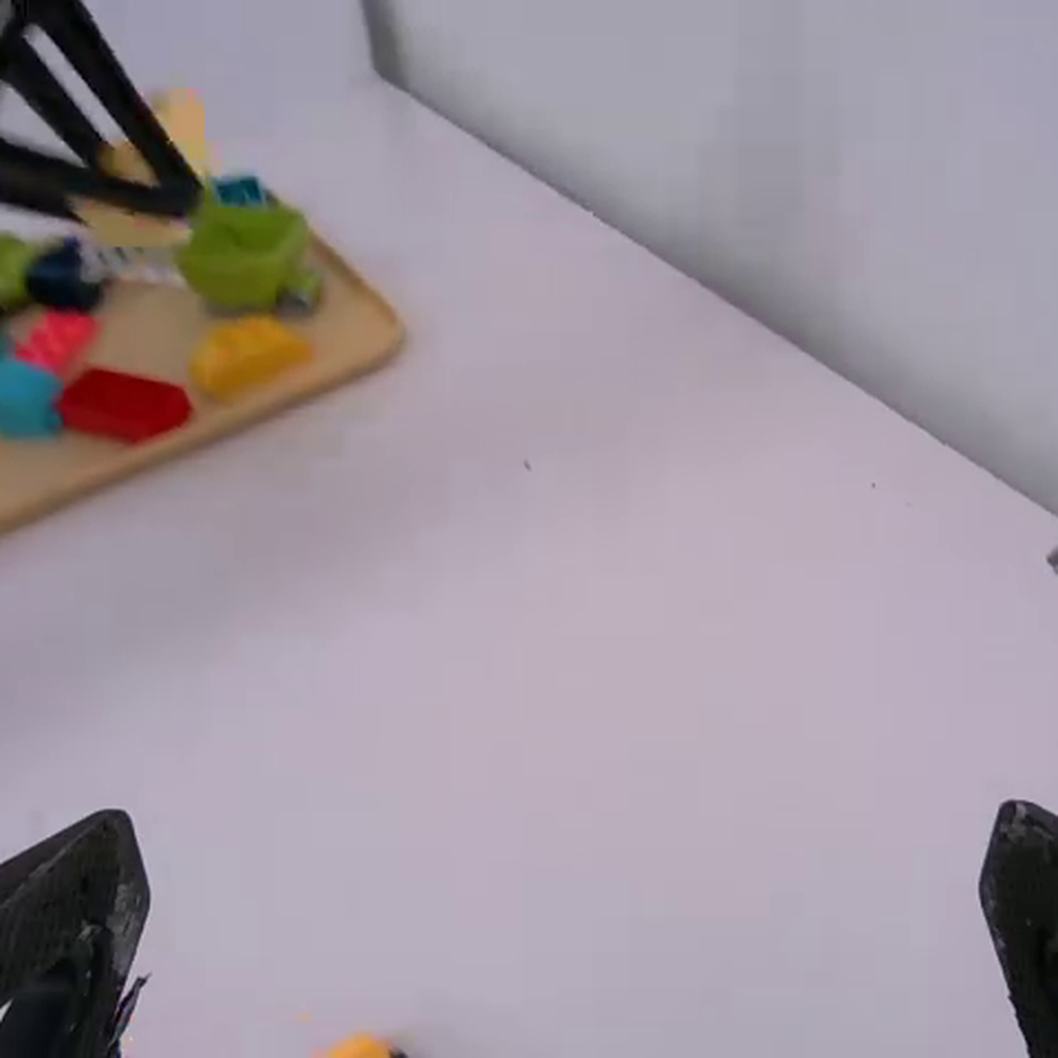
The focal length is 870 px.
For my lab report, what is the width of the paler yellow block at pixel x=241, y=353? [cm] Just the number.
3.8
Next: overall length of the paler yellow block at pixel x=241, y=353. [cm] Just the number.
6.0
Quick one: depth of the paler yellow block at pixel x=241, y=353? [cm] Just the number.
48.6
